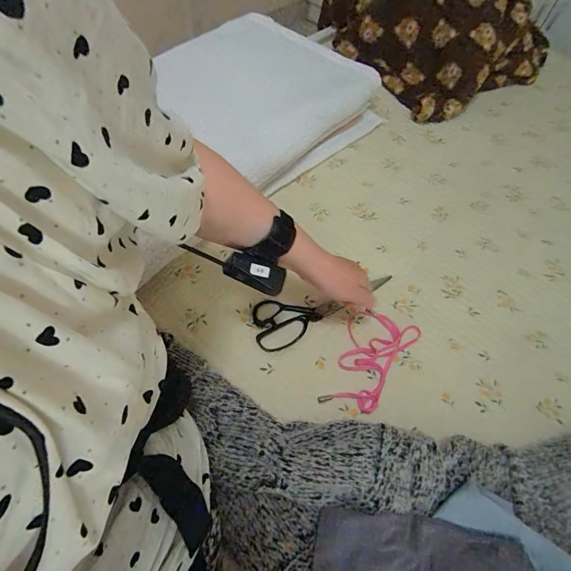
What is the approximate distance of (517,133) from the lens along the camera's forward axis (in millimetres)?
800

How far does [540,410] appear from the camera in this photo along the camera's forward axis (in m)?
0.500

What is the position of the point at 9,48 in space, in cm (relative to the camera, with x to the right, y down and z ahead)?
(-8.9, -7.7, 11.8)

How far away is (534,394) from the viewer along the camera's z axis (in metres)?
0.513

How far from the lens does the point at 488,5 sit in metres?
0.770

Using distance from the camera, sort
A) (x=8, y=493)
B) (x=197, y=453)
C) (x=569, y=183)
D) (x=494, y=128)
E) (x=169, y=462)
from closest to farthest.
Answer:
(x=8, y=493)
(x=169, y=462)
(x=197, y=453)
(x=569, y=183)
(x=494, y=128)

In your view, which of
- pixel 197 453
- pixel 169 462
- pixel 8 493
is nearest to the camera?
pixel 8 493

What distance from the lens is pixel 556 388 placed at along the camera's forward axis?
0.520m

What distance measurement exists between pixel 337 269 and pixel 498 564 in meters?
0.358

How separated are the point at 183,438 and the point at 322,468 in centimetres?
14.6

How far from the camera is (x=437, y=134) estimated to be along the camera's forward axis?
78.7 cm

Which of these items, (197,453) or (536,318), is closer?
(197,453)

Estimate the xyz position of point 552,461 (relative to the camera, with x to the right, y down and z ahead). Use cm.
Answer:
(31.2, 20.5, 42.6)

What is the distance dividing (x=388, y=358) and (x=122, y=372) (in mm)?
407

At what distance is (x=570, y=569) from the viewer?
36.6 cm

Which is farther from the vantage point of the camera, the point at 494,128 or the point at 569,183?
the point at 494,128

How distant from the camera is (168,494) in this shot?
0.287 meters

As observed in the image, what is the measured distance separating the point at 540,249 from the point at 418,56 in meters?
0.526

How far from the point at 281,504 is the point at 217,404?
13.2cm

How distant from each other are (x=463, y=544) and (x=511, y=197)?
603 millimetres

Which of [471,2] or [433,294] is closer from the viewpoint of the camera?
[433,294]

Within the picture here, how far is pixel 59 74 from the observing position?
5.41 inches

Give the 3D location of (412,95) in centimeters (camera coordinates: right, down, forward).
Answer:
(29.0, -43.1, 82.8)
